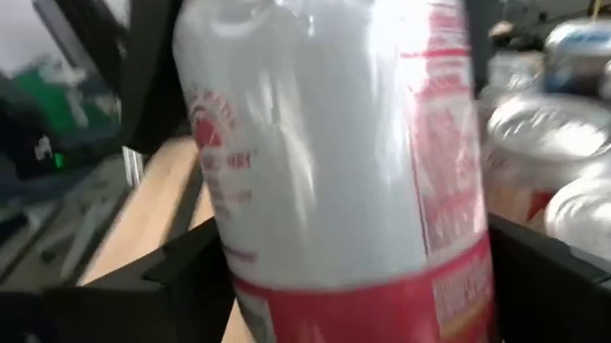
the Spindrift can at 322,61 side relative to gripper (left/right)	left
